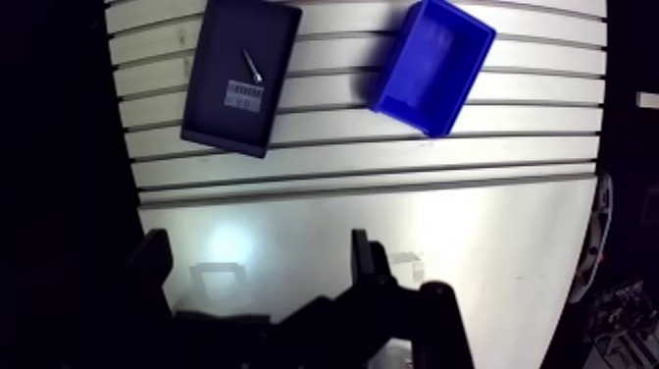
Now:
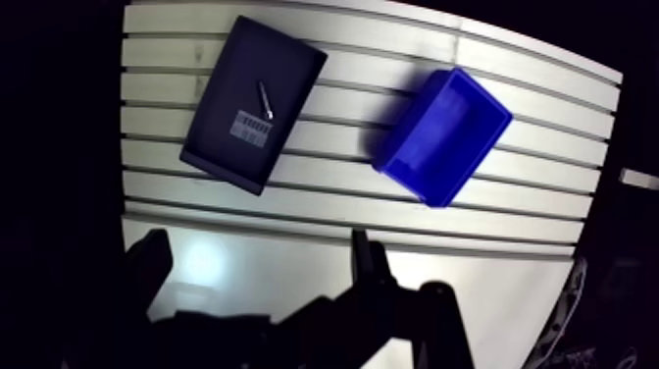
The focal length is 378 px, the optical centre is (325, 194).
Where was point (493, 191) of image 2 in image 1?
[495, 115]
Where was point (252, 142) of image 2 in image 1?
[247, 109]
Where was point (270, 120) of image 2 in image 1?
[260, 83]
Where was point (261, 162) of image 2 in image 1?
[259, 126]
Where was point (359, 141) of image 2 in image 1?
[351, 88]
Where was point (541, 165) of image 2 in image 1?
[541, 82]
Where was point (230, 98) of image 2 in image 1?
[219, 71]
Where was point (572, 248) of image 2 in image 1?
[592, 165]
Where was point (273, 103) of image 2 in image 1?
[259, 67]
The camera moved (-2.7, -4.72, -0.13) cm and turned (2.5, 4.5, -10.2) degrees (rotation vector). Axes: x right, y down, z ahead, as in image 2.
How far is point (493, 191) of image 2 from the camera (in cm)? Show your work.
Same point in image 1: (495, 115)
Lens distortion: too large to triangulate
Estimated depth: about 54.4 cm
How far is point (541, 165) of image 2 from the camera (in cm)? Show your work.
Same point in image 1: (541, 82)
Lens distortion: too large to triangulate
Estimated depth: about 52.8 cm
